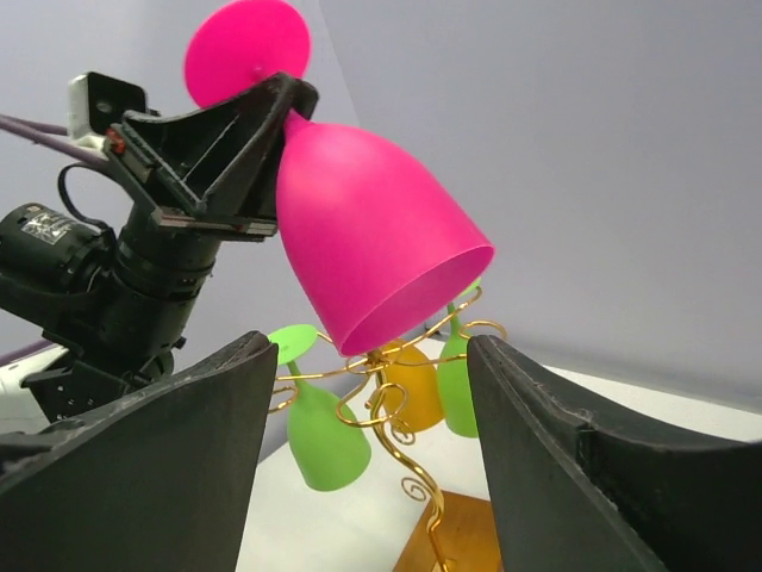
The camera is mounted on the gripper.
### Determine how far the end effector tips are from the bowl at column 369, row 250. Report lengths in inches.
1.5

